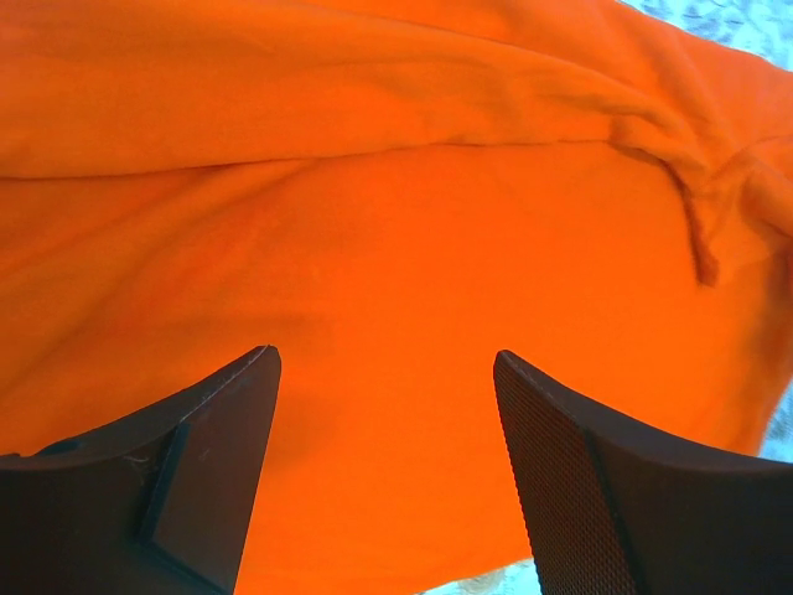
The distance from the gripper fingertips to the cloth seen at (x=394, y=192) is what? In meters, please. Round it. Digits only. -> 0.10
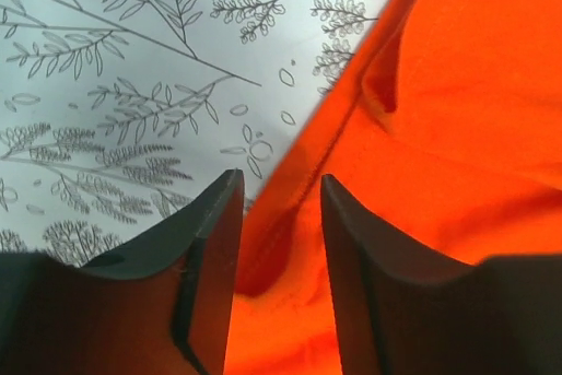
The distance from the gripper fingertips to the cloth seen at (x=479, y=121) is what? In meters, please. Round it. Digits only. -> 0.08
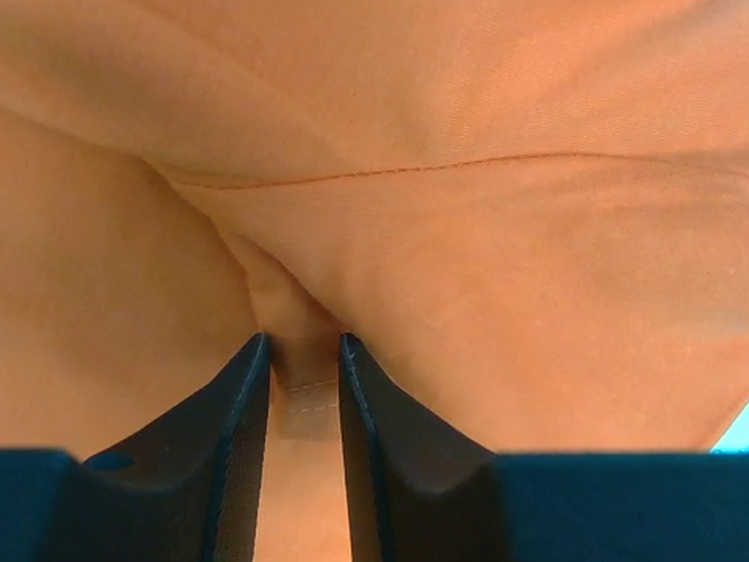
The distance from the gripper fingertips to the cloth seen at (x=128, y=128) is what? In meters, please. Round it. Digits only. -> 0.06
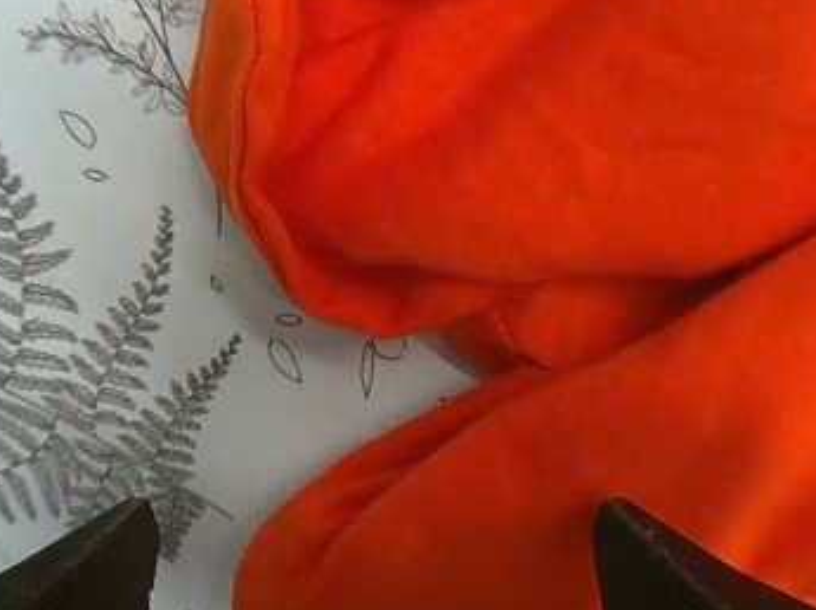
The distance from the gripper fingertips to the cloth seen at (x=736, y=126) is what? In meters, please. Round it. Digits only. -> 0.08
